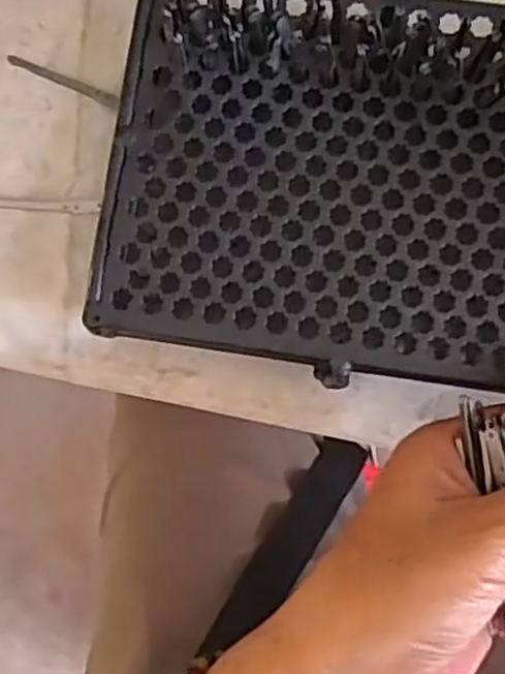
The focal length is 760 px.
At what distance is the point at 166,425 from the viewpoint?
0.42 metres

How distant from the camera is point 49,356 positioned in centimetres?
34.7

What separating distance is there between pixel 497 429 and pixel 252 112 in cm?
14.5

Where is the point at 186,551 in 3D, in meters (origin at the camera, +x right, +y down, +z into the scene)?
(-0.034, 0.110, 0.400)

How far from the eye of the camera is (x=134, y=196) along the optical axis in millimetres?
285

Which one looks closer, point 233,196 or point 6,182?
point 233,196

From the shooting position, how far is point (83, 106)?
35.0 cm

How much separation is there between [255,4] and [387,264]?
0.11 metres

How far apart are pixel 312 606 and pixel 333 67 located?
0.632 feet

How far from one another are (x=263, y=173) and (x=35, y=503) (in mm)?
793

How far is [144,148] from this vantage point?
28.7 cm

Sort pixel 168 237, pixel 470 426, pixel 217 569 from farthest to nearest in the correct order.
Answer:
pixel 217 569 → pixel 168 237 → pixel 470 426

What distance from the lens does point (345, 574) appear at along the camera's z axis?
0.23 metres

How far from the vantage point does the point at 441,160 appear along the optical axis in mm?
286

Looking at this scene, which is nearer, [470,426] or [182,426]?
[470,426]

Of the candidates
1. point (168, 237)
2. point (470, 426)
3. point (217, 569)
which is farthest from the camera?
point (217, 569)

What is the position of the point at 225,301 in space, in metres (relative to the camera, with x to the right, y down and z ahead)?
(-0.010, -0.013, 0.282)

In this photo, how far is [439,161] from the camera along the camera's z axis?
0.29m

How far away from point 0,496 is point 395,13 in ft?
2.76

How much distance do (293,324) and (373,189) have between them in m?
0.06

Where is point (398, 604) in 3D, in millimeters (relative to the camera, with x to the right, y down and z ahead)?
(42, 77, 228)

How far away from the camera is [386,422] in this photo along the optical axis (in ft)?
1.10

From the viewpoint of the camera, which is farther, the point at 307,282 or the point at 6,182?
the point at 6,182
